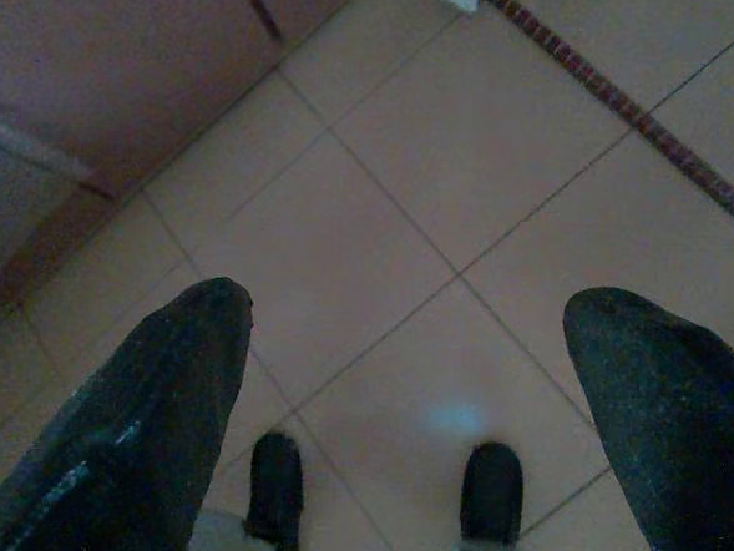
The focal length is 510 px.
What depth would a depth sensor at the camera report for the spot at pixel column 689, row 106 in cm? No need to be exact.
68 cm
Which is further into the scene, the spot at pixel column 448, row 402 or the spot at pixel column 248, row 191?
the spot at pixel column 248, row 191
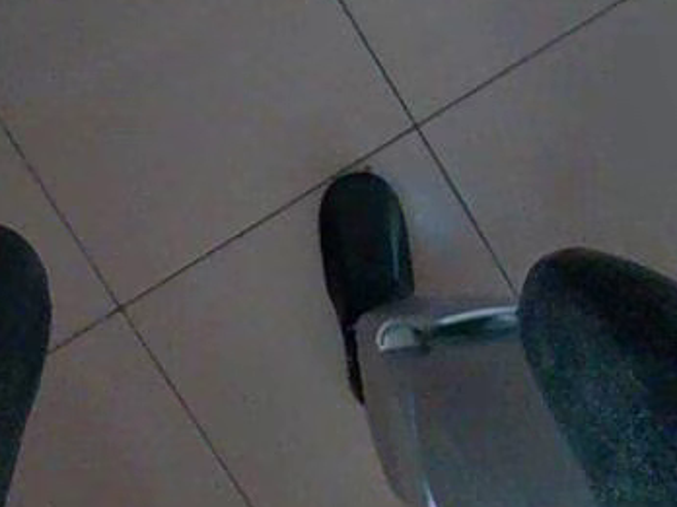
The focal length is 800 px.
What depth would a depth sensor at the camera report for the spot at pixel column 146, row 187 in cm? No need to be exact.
69 cm
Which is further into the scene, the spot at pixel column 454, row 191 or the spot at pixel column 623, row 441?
the spot at pixel column 454, row 191
